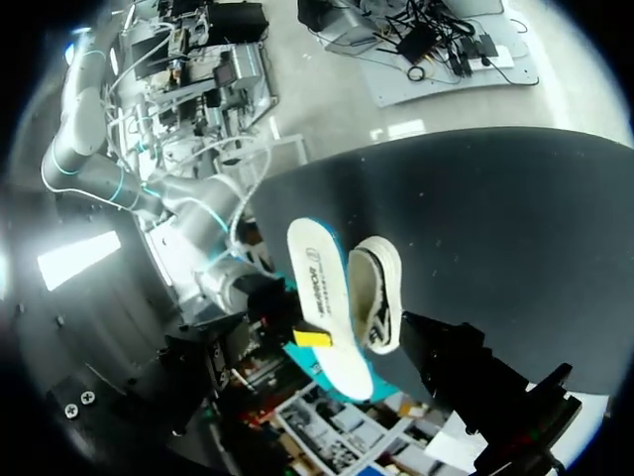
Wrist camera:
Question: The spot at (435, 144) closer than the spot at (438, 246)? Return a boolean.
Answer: True

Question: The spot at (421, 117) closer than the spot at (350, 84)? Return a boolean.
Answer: True

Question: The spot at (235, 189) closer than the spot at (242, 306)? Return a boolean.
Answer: False

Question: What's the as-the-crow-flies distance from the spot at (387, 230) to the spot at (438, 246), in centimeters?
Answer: 8.4

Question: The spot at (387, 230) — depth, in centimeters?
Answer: 30.7

